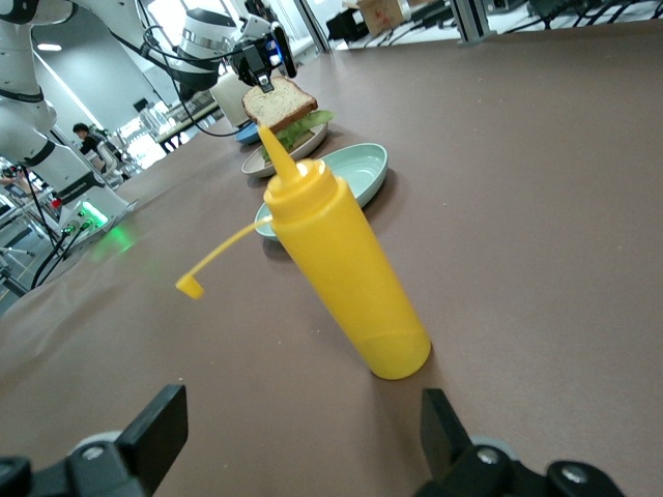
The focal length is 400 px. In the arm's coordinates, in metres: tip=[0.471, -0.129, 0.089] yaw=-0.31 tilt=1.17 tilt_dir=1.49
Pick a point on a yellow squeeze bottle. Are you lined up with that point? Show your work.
Yellow squeeze bottle: at (321, 225)
Where the gripper would land if lowered straight down: (401, 496)
Gap right in the image ≈ 0.024 m (measured parallel to the ground, though from here the point appears left of the landing spot)
Gap up in the image ≈ 0.069 m
Image right, in the arm's axes = (cos(yaw), sin(yaw)) = (cos(-0.31), sin(-0.31)) = (0.952, -0.305)
Image up, in the arm's axes = (-sin(yaw), cos(yaw)) = (0.305, 0.952)
Move = gap right * image right + gap up * image up = 0.024 * (0.952, -0.305) + 0.069 * (0.305, 0.952) = (0.044, 0.058) m
New position = tip + move = (0.471, -0.129) + (0.044, 0.058) = (0.515, -0.071) m
Distance to move = sqrt(0.044^2 + 0.058^2) = 0.073 m
Lined up (within 0.02 m)? 0.073 >= 0.02, so no
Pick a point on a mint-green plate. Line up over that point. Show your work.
Mint-green plate: at (359, 165)
Where the gripper would land if lowered straight down: (401, 496)
Gap right in the image ≈ 0.013 m (measured parallel to the ground, though from here the point appears left of the landing spot)
Gap up in the image ≈ 0.427 m
Image right, in the arm's axes = (cos(yaw), sin(yaw)) = (cos(-0.31), sin(-0.31)) = (0.952, -0.305)
Image up, in the arm's axes = (-sin(yaw), cos(yaw)) = (0.305, 0.952)
Move = gap right * image right + gap up * image up = 0.013 * (0.952, -0.305) + 0.427 * (0.305, 0.952) = (0.143, 0.403) m
New position = tip + move = (0.471, -0.129) + (0.143, 0.403) = (0.614, 0.274) m
Distance to move = sqrt(0.143^2 + 0.403^2) = 0.428 m
Already lined up (within 0.02 m)? 0.428 >= 0.02, so no
